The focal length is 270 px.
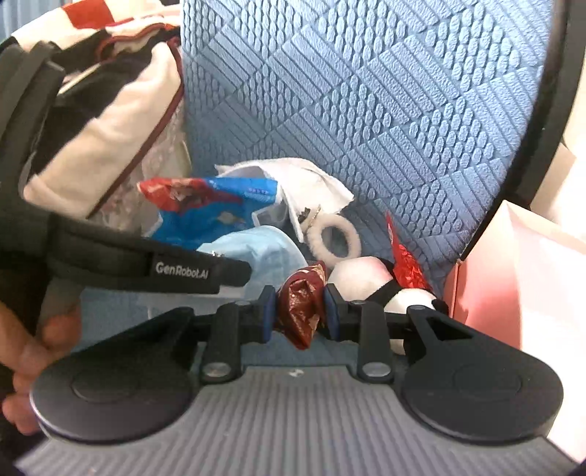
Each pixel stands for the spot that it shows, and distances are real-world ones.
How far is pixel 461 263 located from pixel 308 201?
0.17 meters

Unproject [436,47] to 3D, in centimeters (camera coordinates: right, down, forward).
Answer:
(10.1, -13.1, 15.0)

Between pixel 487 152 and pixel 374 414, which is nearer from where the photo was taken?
pixel 374 414

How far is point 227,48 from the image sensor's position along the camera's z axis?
8.82 inches

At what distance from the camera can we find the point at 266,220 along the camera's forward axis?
252 millimetres

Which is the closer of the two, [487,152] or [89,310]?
[487,152]

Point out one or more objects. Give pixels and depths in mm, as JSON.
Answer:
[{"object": "crumpled dark red foil wrapper", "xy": [302, 307], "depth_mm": 117}, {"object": "pink box", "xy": [487, 293], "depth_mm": 156}]

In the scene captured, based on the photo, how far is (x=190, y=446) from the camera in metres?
0.03

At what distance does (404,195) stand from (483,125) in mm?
102

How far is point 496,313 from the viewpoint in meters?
0.13

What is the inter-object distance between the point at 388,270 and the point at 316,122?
0.15 metres

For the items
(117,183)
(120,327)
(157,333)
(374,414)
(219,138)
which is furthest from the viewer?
(219,138)

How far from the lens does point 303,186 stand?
268 mm

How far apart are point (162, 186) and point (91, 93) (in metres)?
0.15

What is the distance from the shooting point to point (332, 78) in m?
0.21

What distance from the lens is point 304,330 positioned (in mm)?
113

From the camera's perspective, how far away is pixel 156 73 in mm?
245

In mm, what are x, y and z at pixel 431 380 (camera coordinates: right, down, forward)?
(29, 35, 48)
